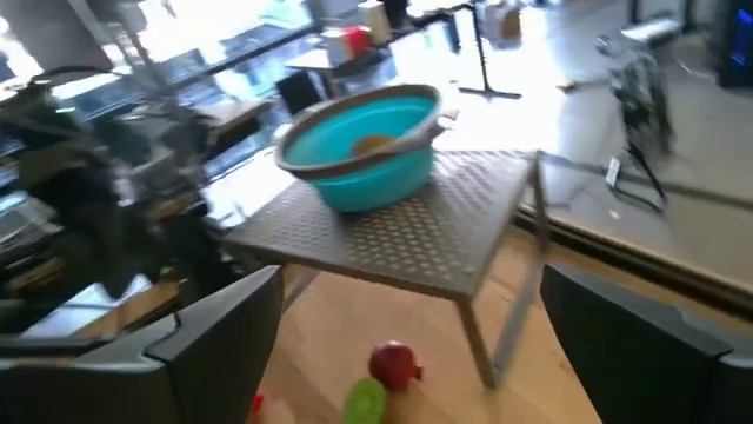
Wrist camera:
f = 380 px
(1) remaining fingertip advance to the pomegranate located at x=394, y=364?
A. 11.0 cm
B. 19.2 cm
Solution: B. 19.2 cm
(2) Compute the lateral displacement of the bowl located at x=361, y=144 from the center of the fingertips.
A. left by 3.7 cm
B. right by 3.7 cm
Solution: A. left by 3.7 cm
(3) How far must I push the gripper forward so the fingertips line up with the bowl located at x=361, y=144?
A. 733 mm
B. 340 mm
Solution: B. 340 mm
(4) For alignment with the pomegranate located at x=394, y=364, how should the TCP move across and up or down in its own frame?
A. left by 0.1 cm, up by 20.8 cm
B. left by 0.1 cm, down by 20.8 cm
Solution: B. left by 0.1 cm, down by 20.8 cm
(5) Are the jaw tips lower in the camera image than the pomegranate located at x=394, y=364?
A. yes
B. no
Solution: B. no
